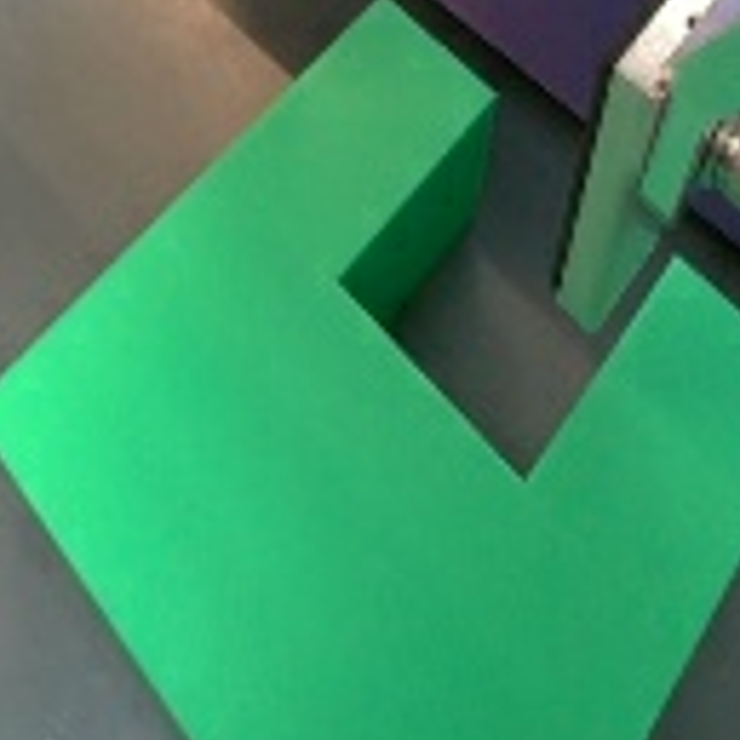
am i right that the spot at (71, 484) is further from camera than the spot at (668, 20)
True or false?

true

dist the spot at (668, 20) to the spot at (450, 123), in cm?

6.5

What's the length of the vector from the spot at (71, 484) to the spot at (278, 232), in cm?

4.7

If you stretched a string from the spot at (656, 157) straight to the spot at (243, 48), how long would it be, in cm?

12.7

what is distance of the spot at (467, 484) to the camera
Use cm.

14.1

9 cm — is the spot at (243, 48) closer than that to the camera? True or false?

false

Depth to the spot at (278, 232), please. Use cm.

15.7

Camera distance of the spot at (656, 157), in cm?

11.2

